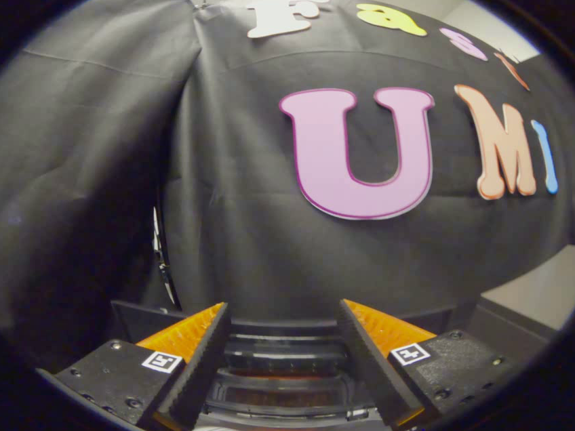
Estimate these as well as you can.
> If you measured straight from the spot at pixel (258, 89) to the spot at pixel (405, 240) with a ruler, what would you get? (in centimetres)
~48.3 centimetres
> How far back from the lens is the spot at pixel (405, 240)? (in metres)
~0.383 metres
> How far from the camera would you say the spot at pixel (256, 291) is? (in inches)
~16.9 inches
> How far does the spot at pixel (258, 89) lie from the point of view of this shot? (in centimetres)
~41.9 centimetres
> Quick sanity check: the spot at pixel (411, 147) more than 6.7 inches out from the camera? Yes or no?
Yes
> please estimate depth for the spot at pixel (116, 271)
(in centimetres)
~25.8 centimetres
